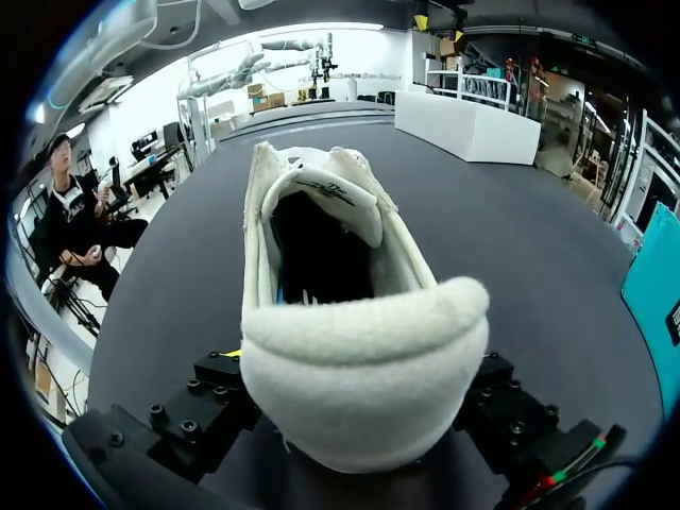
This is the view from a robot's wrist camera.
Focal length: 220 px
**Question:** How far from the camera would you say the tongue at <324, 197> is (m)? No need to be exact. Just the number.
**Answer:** 0.09

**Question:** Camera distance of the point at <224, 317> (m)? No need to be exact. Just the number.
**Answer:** 0.16

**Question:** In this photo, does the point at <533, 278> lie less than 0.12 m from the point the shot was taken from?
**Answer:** no

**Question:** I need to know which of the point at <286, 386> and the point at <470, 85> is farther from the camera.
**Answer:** point at <470, 85>

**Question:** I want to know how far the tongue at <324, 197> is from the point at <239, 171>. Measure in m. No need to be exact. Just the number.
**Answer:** 0.44

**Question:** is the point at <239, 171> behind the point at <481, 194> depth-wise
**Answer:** yes

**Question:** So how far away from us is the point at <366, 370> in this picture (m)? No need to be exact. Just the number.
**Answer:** 0.04

